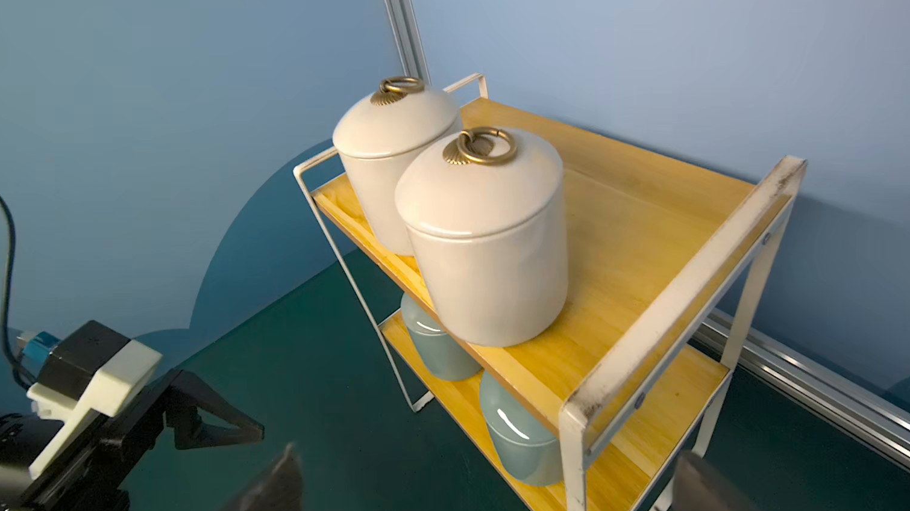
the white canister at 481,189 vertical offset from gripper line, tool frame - Up: 0.040 meters.
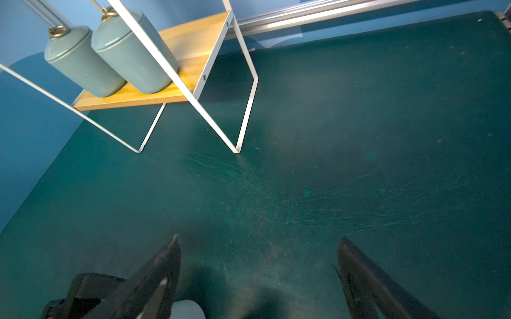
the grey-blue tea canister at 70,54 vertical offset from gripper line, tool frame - Up: 0.090 meters.
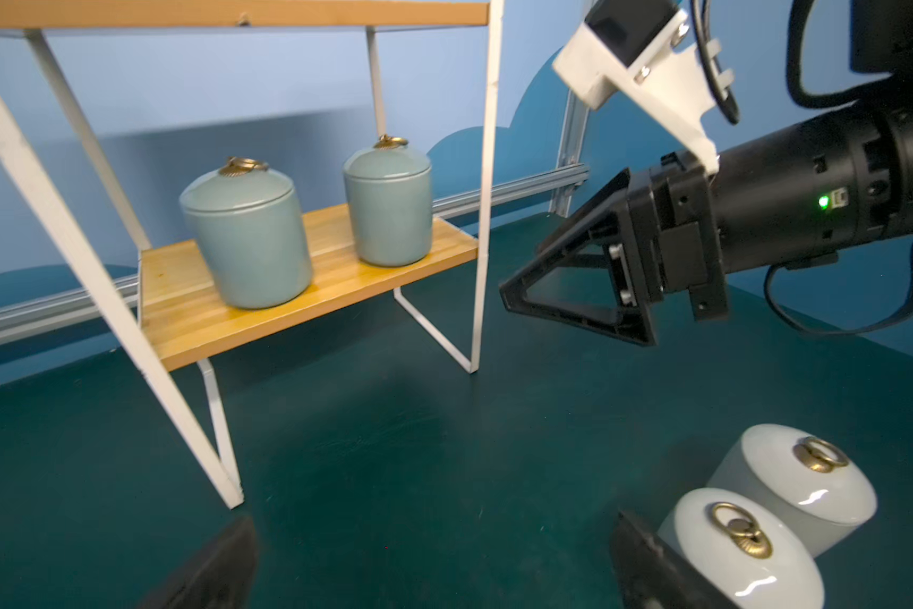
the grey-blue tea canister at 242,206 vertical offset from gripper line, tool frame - Up: 0.044 meters.
